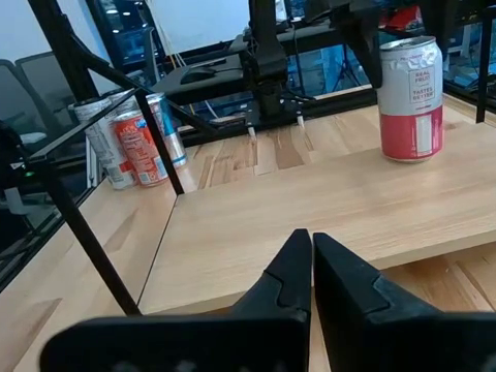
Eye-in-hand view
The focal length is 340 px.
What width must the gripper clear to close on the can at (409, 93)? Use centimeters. 6
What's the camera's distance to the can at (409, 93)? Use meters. 0.33
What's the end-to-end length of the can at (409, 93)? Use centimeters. 13
